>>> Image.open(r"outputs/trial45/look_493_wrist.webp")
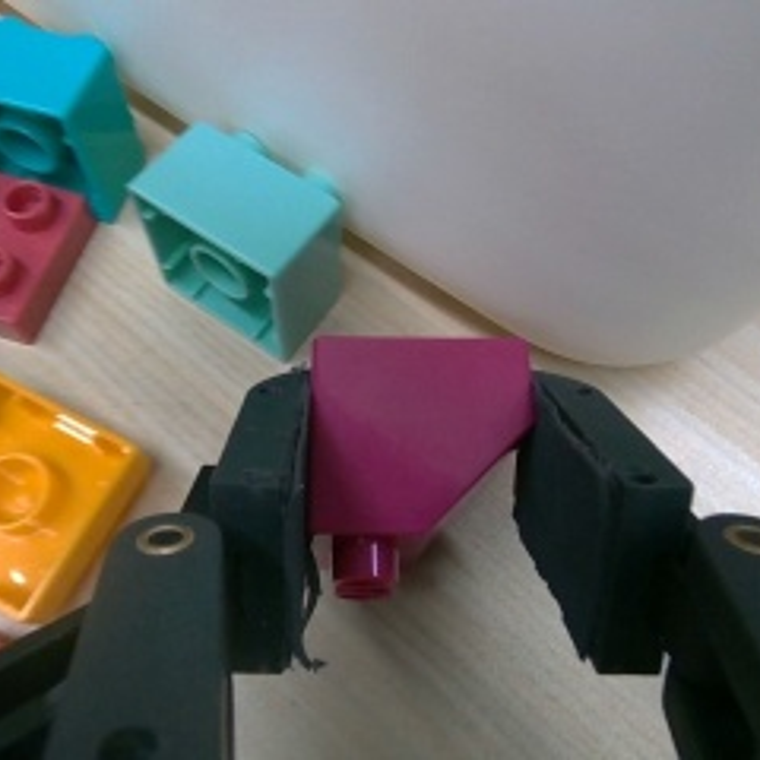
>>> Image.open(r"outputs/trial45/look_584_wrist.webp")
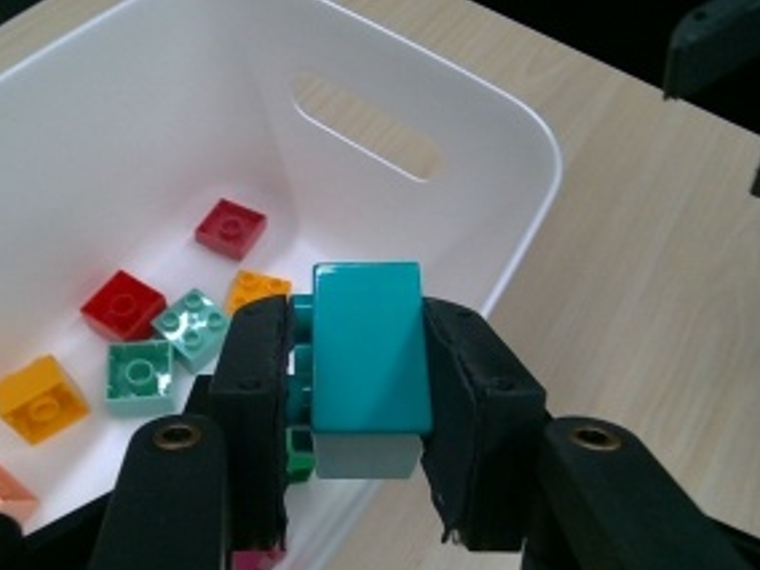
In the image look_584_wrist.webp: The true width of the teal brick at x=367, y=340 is 1.7 cm.
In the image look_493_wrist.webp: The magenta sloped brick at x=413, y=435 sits 8.4 cm from the camera.
